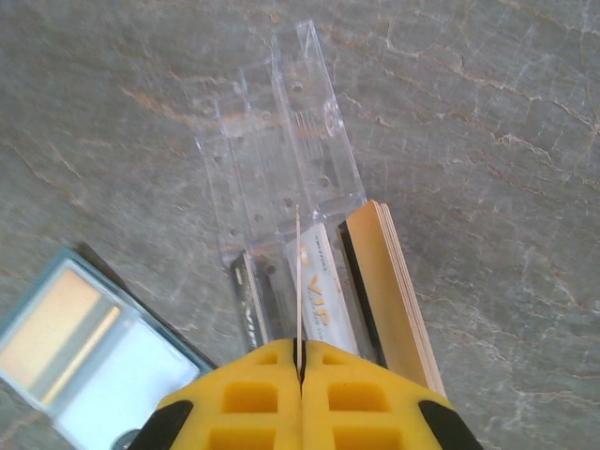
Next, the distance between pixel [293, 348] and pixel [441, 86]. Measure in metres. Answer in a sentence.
The direct distance between pixel [293, 348] and pixel [441, 86] works out to 0.266 m.

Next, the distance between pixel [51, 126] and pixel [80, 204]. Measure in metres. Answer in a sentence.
The direct distance between pixel [51, 126] and pixel [80, 204] works out to 0.079 m.

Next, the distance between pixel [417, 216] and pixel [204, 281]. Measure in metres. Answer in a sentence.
The direct distance between pixel [417, 216] and pixel [204, 281] works out to 0.167 m.

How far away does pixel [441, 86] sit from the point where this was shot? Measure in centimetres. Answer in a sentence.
From the viewpoint of this photo, pixel [441, 86] is 28.6 cm away.

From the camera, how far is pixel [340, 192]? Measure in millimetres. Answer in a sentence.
Pixel [340, 192] has a depth from the camera of 278 mm.

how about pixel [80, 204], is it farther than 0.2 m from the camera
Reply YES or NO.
YES

